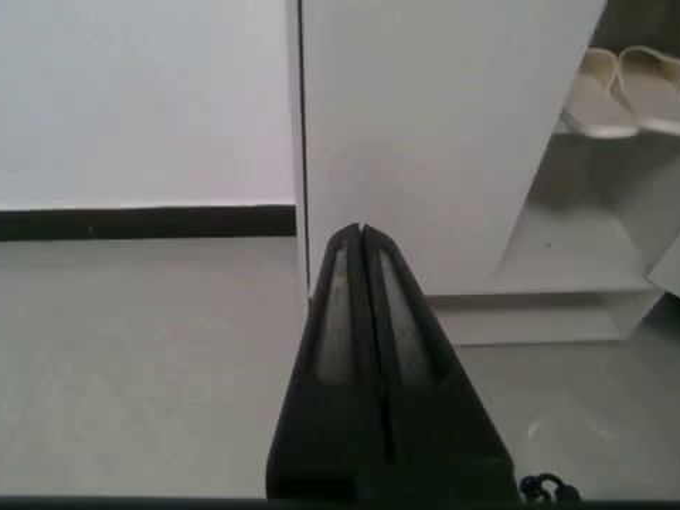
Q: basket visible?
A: No.
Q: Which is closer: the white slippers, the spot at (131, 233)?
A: The white slippers.
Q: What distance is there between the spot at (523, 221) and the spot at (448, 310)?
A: 7.6 in.
